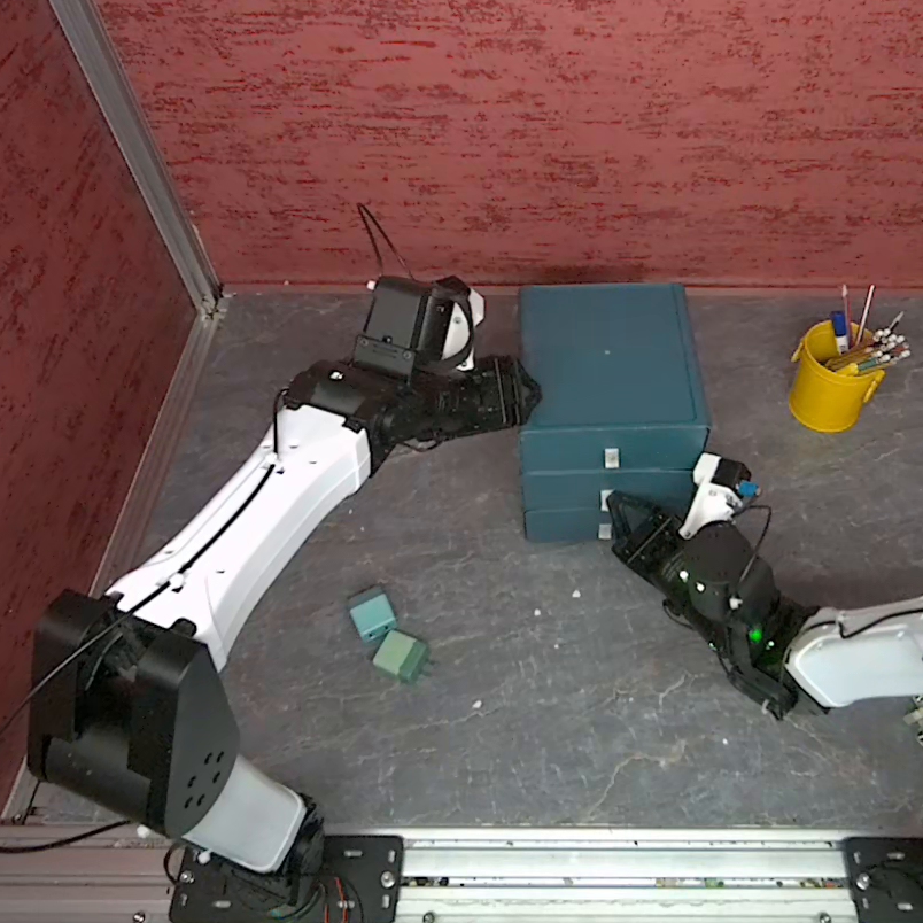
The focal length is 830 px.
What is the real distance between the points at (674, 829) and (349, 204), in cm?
85.9
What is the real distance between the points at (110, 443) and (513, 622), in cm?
54.8
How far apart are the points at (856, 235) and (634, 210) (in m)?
0.33
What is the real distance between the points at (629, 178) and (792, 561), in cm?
53.4
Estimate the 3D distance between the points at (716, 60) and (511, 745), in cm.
79.0
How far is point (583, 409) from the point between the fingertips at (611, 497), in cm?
11.8
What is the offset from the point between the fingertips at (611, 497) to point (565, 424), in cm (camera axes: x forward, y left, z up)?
-7.1, 4.9, 8.3
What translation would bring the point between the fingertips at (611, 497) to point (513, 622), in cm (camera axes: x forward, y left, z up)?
3.1, 10.5, -14.2
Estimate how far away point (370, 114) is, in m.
1.04
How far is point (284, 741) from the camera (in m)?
0.84
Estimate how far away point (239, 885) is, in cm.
68.8
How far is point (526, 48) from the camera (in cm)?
96.5
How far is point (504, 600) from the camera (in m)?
0.93
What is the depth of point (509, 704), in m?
0.86
